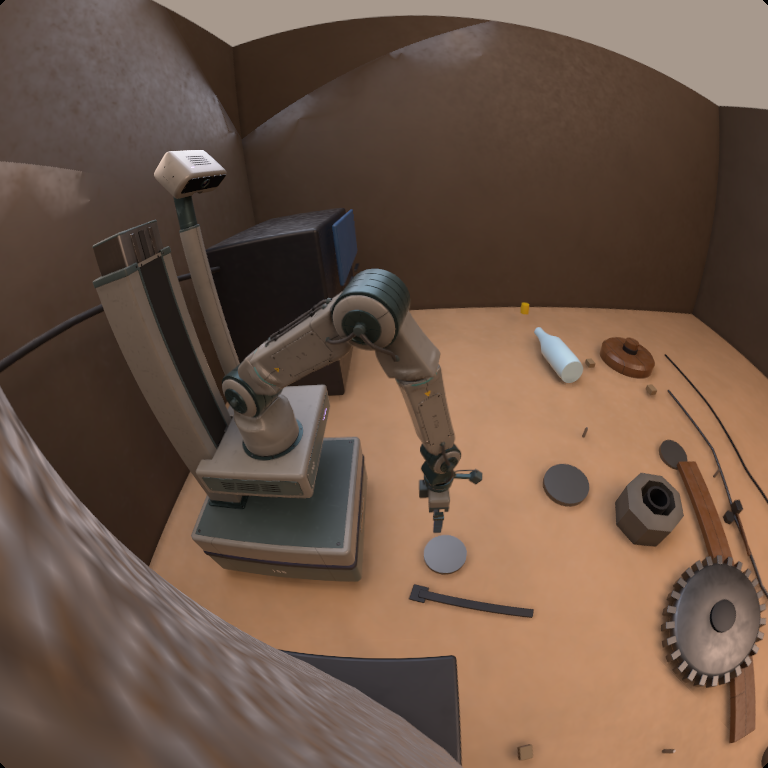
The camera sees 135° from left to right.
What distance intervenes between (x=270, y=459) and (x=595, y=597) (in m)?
1.063

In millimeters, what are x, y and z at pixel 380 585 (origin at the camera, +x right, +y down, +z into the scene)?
(-11, 626, 878)

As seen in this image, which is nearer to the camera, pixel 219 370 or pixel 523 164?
pixel 219 370

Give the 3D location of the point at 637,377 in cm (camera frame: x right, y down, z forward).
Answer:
(155.2, -4.0, 157.0)

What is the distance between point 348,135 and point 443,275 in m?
1.238

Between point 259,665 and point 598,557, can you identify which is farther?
point 598,557

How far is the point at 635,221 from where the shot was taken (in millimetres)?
1895

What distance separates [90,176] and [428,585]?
5.811 feet

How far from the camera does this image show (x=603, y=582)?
75.2 cm

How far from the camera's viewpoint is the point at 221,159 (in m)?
1.480

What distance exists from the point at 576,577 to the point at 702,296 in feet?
10.954

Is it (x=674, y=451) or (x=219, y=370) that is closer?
(x=674, y=451)

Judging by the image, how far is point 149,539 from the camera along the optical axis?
0.933 metres

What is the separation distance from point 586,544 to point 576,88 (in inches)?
110.43

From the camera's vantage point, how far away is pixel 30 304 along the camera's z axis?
0.495 meters

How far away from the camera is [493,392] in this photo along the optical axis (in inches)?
62.99

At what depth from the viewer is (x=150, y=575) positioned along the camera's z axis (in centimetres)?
6.4

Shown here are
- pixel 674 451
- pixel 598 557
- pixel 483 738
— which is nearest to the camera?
pixel 483 738

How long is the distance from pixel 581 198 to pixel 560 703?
2.853 m

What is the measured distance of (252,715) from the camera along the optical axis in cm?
2.8

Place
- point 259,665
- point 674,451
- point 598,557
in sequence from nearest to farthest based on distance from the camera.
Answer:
point 259,665, point 598,557, point 674,451

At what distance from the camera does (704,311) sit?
211.8 centimetres

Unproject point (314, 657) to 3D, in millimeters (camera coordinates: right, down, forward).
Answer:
(-70, 277, 242)
